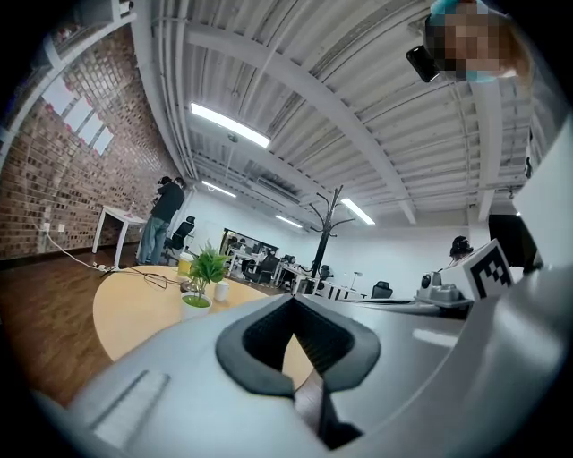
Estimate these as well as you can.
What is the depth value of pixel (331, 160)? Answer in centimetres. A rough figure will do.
246cm
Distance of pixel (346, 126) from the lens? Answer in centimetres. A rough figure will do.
140cm
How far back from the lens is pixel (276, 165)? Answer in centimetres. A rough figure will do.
276cm
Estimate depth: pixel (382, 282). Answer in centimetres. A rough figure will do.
294cm
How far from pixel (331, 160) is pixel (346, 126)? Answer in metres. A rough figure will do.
1.07m
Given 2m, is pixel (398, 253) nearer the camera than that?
No
